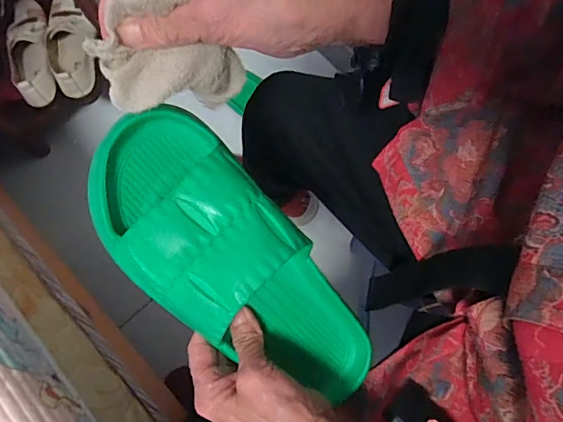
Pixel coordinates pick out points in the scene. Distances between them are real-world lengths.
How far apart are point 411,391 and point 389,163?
0.595ft

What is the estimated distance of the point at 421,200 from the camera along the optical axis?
0.359 m

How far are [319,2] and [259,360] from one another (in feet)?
0.729

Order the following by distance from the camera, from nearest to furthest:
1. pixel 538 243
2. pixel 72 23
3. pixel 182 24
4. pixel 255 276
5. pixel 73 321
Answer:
1. pixel 538 243
2. pixel 182 24
3. pixel 255 276
4. pixel 73 321
5. pixel 72 23

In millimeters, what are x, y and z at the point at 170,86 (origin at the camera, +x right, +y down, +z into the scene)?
(-67, -75, 271)

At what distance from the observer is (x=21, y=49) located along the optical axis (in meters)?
0.831

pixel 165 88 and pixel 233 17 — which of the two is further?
pixel 165 88

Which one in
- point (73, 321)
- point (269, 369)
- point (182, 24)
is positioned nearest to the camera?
point (182, 24)

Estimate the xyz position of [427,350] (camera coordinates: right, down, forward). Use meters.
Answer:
(0.106, 0.101, 0.326)

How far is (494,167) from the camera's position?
327 mm

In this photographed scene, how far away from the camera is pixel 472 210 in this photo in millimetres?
328

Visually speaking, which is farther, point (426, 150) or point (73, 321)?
point (73, 321)

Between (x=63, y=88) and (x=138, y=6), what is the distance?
25.74 inches

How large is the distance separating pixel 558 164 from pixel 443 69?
0.106m

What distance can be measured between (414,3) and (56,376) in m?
0.453

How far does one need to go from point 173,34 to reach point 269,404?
229 millimetres

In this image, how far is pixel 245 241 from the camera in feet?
0.900

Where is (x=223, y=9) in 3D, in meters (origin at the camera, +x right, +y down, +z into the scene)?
(-0.029, -0.102, 0.228)

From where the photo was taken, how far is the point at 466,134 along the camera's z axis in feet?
1.173

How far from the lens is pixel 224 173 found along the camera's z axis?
0.942 feet

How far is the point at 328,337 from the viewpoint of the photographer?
353mm

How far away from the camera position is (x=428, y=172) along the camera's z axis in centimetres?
36.2

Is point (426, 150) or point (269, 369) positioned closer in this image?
point (269, 369)
